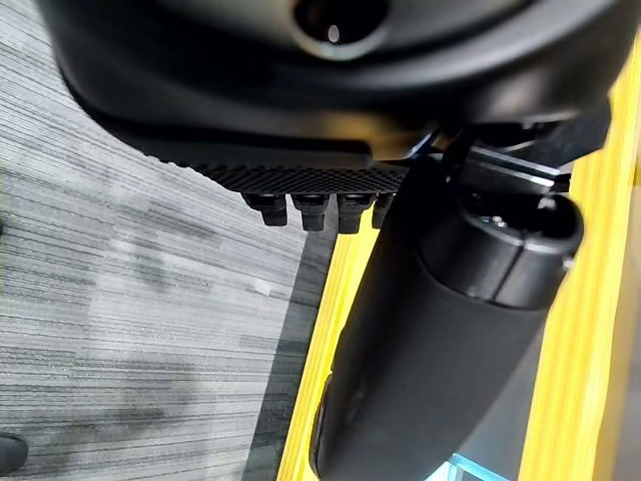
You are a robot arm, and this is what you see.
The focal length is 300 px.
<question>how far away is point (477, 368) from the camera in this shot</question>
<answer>Estimated at 0.068m.</answer>
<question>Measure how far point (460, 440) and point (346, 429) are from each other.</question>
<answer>roughly 0.030m</answer>
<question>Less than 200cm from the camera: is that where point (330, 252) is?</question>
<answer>yes</answer>
